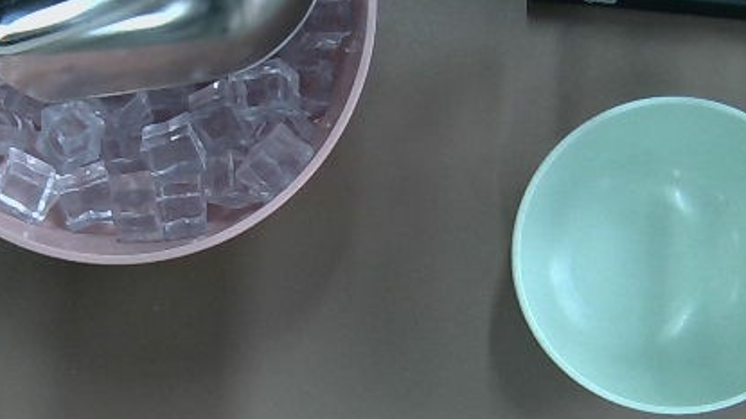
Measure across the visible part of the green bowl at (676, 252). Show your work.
Actual size ≈ 13.6 cm
Edges: (674, 98), (674, 412)
Size in pixels = 412 - 98 = 314 px
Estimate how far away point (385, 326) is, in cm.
41.4
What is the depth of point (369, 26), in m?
0.323
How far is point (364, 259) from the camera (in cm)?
41.6
